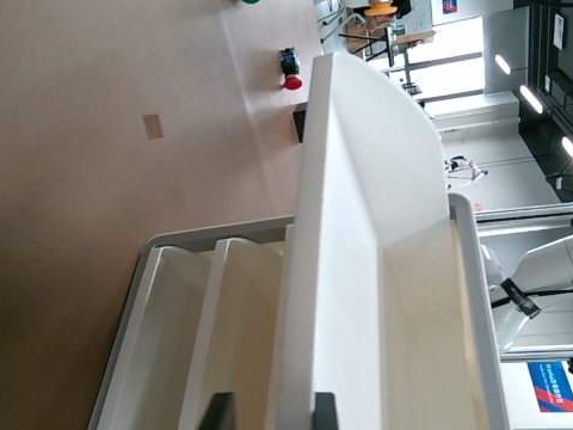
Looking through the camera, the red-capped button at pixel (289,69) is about 0.950 meters away.
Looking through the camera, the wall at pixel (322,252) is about 0.183 meters away.
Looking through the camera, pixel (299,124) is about 1.026 meters away.
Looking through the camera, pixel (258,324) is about 0.404 meters away.
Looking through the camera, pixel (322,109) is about 0.239 meters away.
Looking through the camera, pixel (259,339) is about 0.398 meters away.
